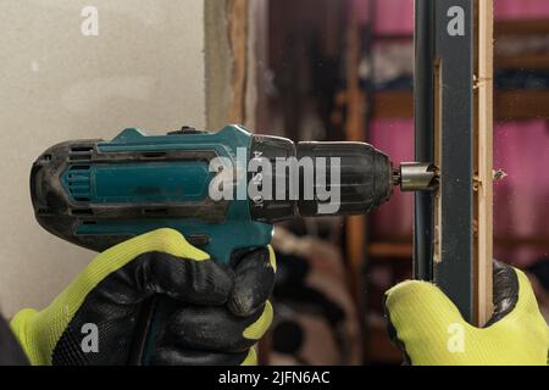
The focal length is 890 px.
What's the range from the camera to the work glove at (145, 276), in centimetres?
It's roughly 47.4 cm from the lens.
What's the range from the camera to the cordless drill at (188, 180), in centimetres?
It's roughly 47.6 cm from the lens.
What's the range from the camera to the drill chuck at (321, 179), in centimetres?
It's roughly 47.4 cm from the lens.
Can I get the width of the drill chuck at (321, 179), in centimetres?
It's about 3.8 cm across.
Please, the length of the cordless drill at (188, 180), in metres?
Estimated 0.217 m.
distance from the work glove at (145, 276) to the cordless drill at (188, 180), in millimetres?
Close to 55 mm.
